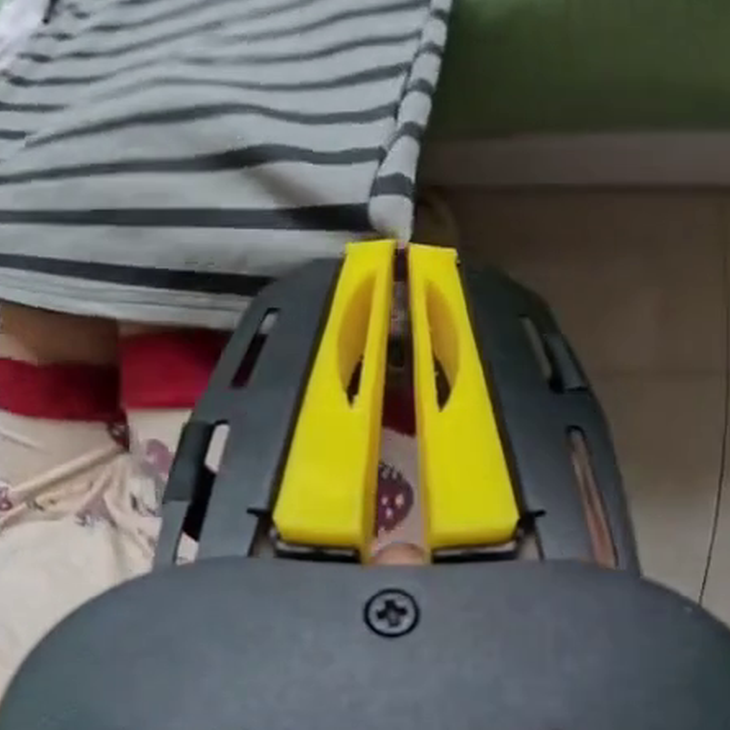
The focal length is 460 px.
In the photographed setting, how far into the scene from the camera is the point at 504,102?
264 mm

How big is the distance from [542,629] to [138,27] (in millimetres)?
465

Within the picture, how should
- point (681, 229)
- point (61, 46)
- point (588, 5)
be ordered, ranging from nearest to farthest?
point (588, 5), point (61, 46), point (681, 229)

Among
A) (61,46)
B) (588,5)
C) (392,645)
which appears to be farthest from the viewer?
(61,46)

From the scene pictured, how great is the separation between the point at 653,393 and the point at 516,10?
0.50 meters

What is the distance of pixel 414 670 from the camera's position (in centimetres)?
4.7

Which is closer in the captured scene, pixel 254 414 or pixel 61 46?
pixel 254 414

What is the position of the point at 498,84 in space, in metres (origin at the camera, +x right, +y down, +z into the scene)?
(0.085, -0.179, 0.249)

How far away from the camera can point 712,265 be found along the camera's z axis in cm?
48.8

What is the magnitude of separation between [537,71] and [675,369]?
45.4cm

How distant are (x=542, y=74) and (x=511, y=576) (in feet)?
0.94

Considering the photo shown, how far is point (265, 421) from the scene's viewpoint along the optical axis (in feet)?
0.26

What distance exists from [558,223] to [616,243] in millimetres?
83

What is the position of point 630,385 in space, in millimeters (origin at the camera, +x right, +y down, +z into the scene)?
(341, 38, 535)

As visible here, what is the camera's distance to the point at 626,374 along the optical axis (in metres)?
0.54

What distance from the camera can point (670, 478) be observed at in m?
0.52

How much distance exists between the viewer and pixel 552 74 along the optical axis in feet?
0.75

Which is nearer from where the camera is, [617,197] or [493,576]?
[493,576]

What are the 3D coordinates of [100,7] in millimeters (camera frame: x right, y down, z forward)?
(-281, -336, 324)

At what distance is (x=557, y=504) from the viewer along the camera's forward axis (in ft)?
0.21

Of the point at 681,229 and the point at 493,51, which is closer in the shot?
the point at 493,51

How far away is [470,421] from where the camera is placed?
77 mm
